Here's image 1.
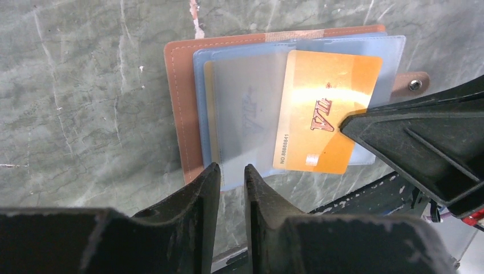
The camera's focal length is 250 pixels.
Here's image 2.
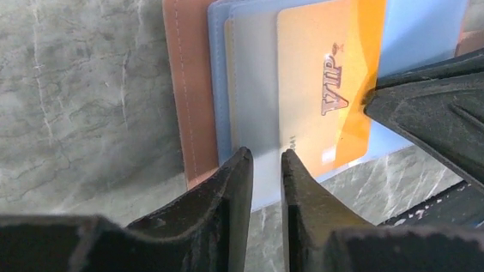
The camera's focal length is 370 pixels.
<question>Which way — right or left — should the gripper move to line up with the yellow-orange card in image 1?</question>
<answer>Right</answer>
